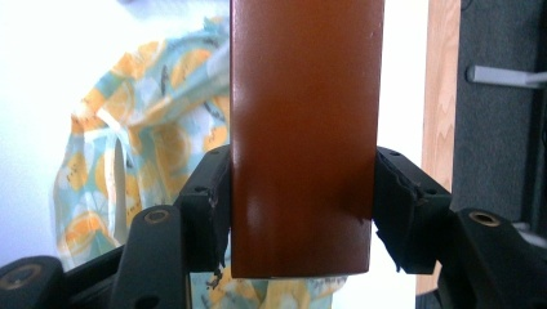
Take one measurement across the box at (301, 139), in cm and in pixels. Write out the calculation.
Actual size ≈ 4.6 cm
Edge pixels: (231, 139), (376, 139)
Size in pixels = 376 - 231 = 145 px
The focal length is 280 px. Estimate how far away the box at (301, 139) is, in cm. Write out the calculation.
Depth = focal length × actual size / size in pixels = 280 × 4.6 / 145 = 8.9 cm
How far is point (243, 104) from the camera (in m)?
0.087
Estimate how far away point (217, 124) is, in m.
0.264
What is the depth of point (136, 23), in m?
0.236
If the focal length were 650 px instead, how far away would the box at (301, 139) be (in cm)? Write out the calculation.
Depth = focal length × actual size / size in pixels = 650 × 4.6 / 145 = 20.6 cm
